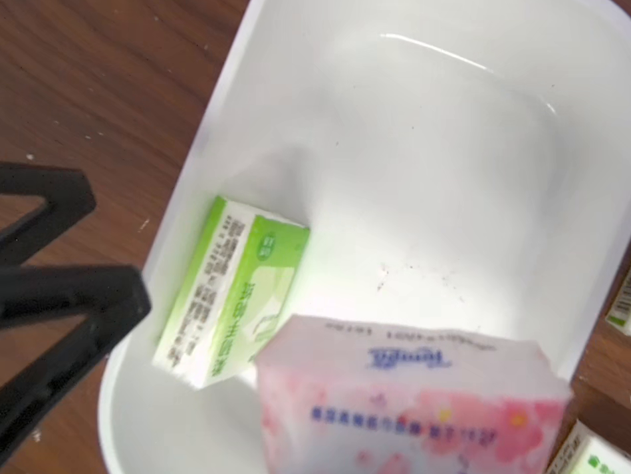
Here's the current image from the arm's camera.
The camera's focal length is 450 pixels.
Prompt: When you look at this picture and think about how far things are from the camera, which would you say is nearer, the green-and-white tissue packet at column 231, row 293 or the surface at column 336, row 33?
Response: green-and-white tissue packet at column 231, row 293

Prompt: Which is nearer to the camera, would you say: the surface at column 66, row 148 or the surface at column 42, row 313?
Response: surface at column 42, row 313

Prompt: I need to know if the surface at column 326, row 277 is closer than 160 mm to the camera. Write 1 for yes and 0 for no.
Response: 0

